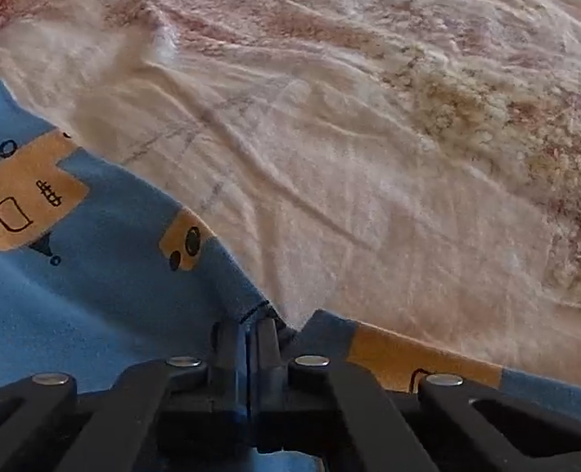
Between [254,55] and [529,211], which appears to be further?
[254,55]

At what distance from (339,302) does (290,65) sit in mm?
124

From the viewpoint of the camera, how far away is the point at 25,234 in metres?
0.187

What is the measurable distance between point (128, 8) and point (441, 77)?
17.4 cm

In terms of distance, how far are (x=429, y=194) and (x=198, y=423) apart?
0.146 metres

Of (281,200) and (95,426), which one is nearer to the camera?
(95,426)

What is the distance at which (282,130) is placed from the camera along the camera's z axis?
0.757ft

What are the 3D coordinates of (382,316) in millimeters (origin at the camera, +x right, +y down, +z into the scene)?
(27, 24, 180)

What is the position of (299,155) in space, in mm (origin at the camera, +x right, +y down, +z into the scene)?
(4, -29, 222)

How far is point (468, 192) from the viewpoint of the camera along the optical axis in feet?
0.712

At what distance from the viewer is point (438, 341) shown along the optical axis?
17.6 cm

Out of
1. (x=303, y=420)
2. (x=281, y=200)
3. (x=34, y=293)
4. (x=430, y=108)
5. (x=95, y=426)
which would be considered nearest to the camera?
(x=95, y=426)

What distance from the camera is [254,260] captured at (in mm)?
189

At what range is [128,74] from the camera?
0.262 meters

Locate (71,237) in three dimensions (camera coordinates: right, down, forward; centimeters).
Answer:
(-7.0, 0.1, 18.8)

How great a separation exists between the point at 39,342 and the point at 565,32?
1.065 ft

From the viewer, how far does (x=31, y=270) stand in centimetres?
16.4

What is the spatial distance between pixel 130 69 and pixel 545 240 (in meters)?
0.190

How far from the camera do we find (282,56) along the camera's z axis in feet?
0.869

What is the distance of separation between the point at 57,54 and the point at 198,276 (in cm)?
16.7

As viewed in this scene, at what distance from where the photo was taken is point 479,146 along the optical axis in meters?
0.228

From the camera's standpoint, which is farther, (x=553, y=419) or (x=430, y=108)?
(x=430, y=108)

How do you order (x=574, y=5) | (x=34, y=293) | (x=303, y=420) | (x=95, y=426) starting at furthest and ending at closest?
1. (x=574, y=5)
2. (x=34, y=293)
3. (x=303, y=420)
4. (x=95, y=426)
